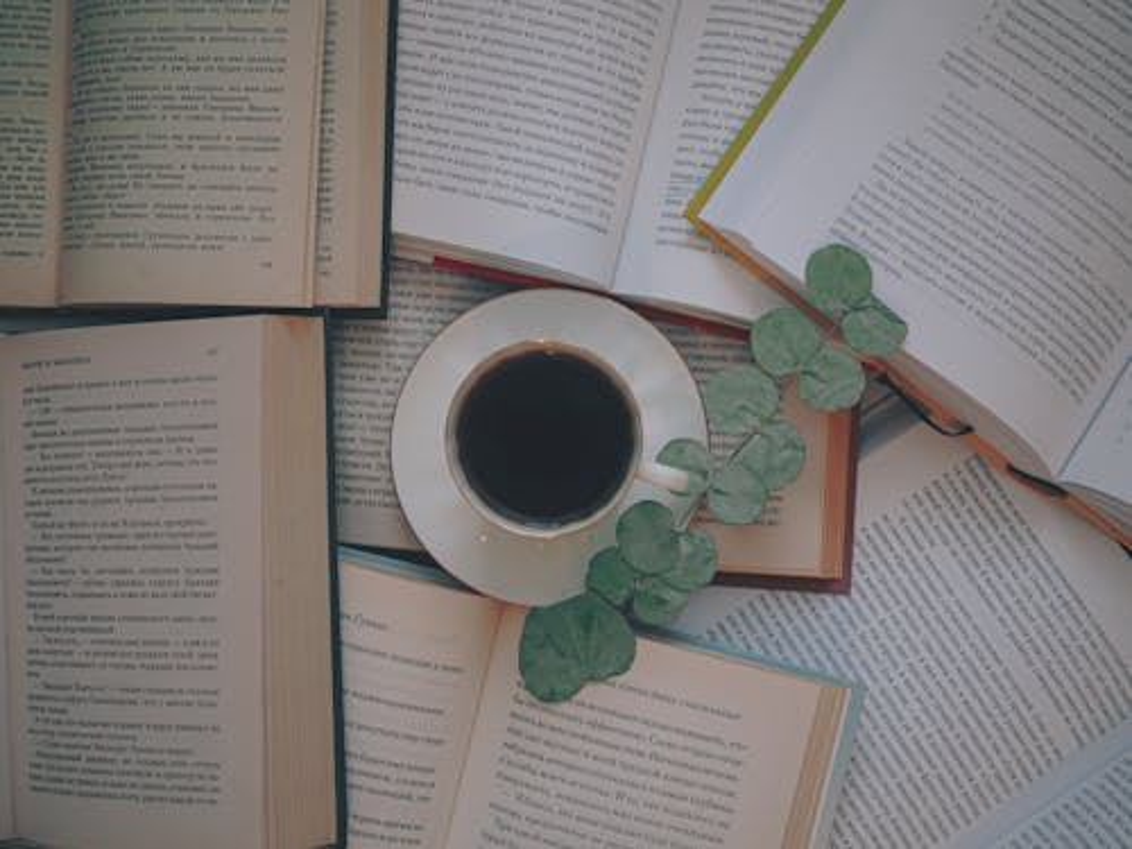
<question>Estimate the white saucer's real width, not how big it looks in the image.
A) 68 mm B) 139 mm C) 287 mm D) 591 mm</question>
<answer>B) 139 mm</answer>
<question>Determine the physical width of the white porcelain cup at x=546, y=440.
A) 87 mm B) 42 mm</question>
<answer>A) 87 mm</answer>
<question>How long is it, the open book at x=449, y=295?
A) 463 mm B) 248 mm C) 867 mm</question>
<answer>B) 248 mm</answer>
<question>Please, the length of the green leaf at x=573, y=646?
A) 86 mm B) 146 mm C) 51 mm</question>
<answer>C) 51 mm</answer>
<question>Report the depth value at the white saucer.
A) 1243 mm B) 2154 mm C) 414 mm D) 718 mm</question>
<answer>D) 718 mm</answer>
